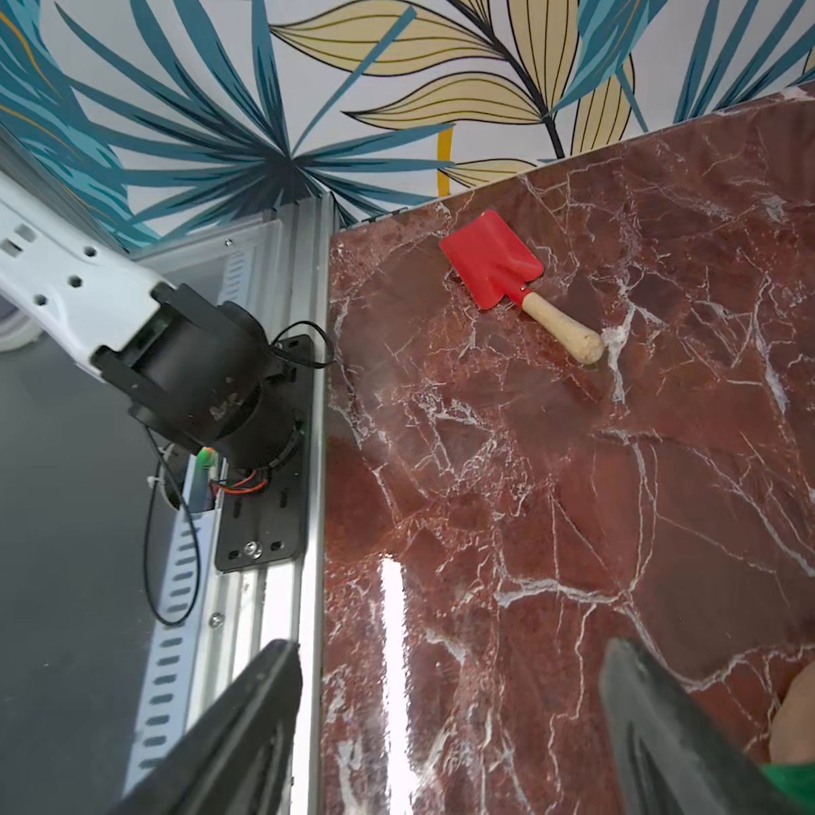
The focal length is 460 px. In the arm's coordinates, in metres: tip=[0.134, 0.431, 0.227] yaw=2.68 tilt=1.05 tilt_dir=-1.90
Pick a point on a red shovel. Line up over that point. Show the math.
Red shovel: at (490, 256)
Going straight down, the gripper lands at: (526, 697)
Error right in the picture ≈ -0.007 m
Error up in the picture ≈ 0.331 m
Picture right, in the arm's axes = (cos(yaw), sin(yaw)) = (cos(2.68), sin(2.68)) = (-0.895, 0.445)
Picture up, in the arm's axes = (-sin(yaw), cos(yaw)) = (-0.445, -0.895)
Move = error right × picture right + error up × picture up = -0.007 × (-0.895, 0.445) + 0.331 × (-0.445, -0.895) = (-0.141, -0.299) m
Target = tip + move = (0.134, 0.431) + (-0.141, -0.299) = (-0.007, 0.132) m
Distance to move = √((-0.141)² + (-0.299)²) = 0.331 m
Lined up before the move (within 0.02 m)? 0.331 ≥ 0.02, so no
